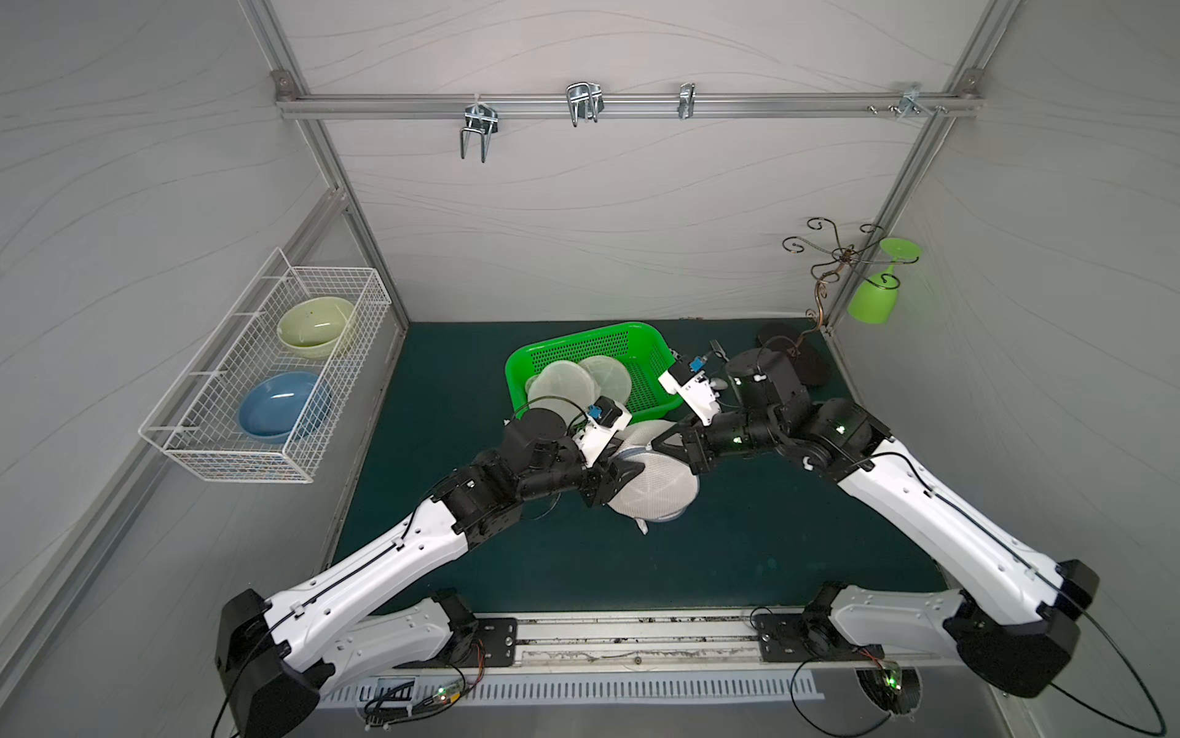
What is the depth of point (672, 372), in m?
0.603
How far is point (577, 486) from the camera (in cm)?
60.8
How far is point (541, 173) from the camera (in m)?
0.953
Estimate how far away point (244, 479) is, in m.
0.602
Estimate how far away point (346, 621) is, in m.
0.428
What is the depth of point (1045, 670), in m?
0.387
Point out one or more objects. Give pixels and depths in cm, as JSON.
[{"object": "blue ceramic bowl", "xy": [268, 410], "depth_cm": 65.6}, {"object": "metal cup holder stand", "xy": [849, 254], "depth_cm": 91.8}, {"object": "green plastic wine glass", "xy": [875, 301], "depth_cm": 96.6}]
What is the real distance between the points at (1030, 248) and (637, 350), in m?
0.734
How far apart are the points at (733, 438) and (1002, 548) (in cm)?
26.4
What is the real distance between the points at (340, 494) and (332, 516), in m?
0.048
